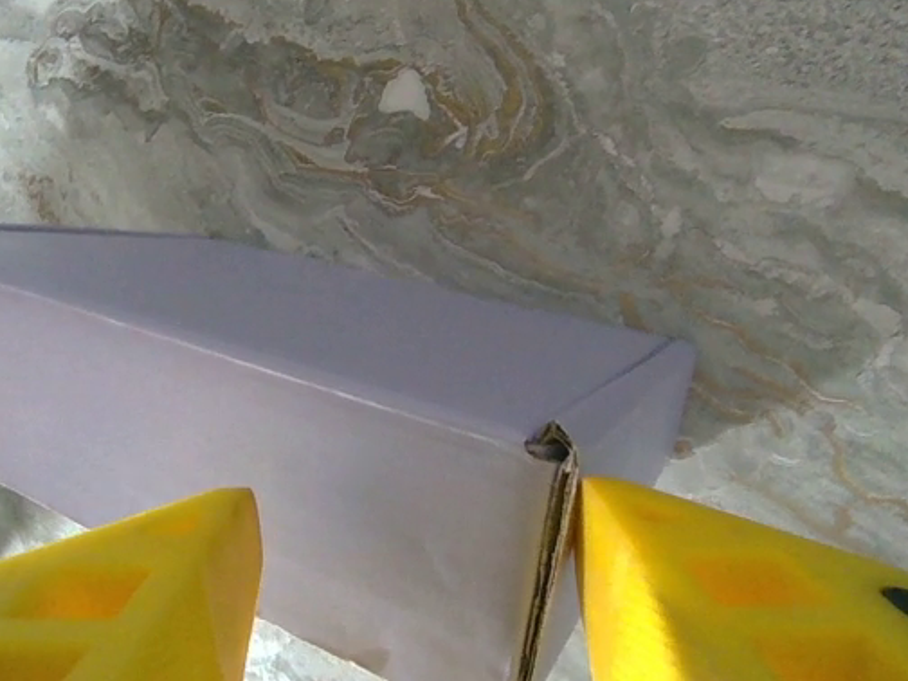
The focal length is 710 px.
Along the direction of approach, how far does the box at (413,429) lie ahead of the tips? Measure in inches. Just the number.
0.4
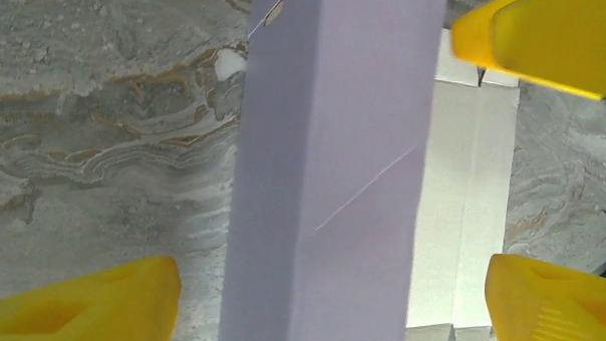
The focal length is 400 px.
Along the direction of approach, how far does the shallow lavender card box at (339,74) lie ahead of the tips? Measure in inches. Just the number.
1.5
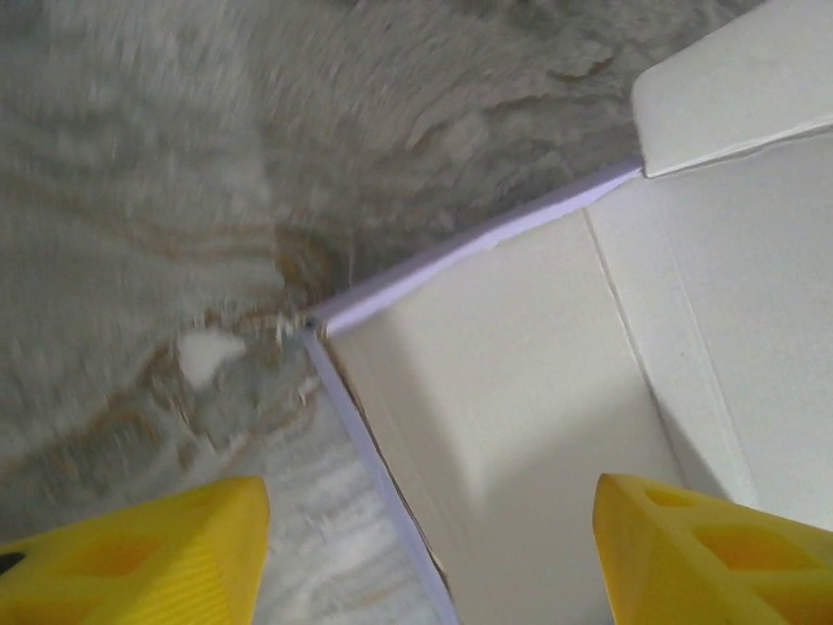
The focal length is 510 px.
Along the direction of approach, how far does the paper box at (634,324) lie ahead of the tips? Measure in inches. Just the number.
5.9
